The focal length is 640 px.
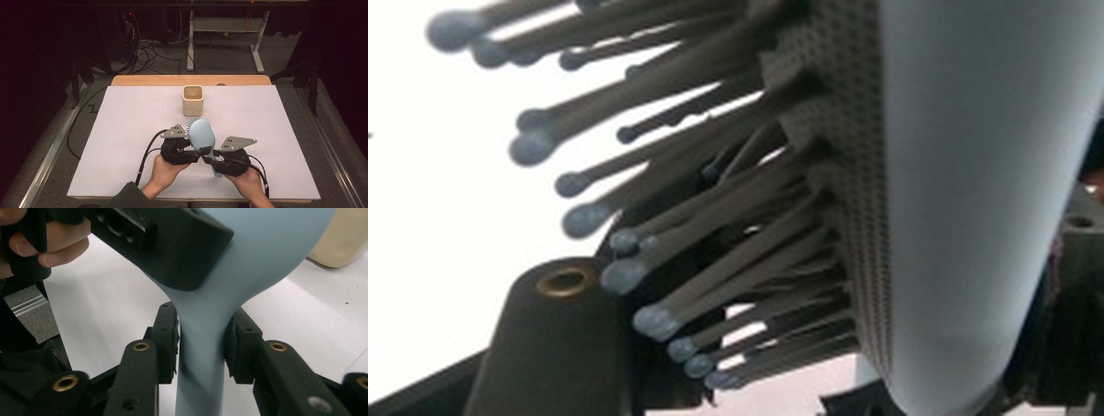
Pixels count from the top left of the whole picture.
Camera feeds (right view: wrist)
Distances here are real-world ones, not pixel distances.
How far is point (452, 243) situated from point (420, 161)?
1.65 inches

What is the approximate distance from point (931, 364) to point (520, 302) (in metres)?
0.051

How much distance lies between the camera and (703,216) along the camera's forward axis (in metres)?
0.072

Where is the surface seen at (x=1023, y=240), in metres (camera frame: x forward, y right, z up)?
(0.060, 0.028, -0.003)

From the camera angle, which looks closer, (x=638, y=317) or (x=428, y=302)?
(x=638, y=317)

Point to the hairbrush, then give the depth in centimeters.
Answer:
(880, 131), 5.7 centimeters

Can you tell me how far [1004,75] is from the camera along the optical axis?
0.047 metres

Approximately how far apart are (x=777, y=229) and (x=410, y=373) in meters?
0.167

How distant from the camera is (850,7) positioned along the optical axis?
0.051 metres

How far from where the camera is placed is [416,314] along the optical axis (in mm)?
214

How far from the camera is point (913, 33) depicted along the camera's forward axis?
0.048 meters

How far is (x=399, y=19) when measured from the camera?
1.005ft

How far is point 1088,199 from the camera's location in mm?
87

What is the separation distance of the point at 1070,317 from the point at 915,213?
0.041m

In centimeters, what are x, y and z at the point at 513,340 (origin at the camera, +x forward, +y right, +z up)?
(7.2, -2.4, -1.4)

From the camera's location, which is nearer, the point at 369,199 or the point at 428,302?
the point at 428,302

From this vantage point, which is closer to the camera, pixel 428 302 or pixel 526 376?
pixel 526 376

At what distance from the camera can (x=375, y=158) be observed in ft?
0.822
